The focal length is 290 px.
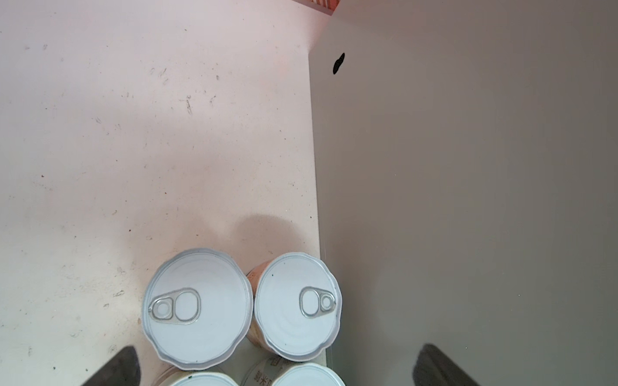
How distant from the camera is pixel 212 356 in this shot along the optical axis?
0.611 ft

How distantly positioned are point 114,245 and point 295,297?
0.16 meters

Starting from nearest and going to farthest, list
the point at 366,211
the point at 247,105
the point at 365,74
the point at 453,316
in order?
the point at 453,316, the point at 366,211, the point at 365,74, the point at 247,105

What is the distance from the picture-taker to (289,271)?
231mm

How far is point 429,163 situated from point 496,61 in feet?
0.20

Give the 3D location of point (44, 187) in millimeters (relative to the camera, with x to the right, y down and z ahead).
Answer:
(-221, -4, 219)

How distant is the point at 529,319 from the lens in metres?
0.14

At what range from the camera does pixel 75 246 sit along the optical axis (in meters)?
0.22

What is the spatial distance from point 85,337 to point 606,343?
297mm

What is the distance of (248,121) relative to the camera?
1.084 feet

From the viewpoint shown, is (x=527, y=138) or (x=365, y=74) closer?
(x=527, y=138)

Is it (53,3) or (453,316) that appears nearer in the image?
(453,316)

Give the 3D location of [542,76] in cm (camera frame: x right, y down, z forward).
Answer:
(10.9, -5.2, 15.4)

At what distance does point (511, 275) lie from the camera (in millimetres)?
153

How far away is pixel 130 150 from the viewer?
0.26 meters

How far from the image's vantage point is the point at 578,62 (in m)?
0.14

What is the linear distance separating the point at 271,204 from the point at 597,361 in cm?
24.4

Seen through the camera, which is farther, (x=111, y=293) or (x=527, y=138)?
(x=111, y=293)

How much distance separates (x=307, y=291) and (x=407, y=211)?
95 mm

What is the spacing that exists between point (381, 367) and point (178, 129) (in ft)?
0.88

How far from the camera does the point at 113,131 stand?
0.848ft

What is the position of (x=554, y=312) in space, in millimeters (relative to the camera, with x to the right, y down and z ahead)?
(103, 48, 137)

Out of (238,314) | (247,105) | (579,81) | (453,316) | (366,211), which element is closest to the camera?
(579,81)
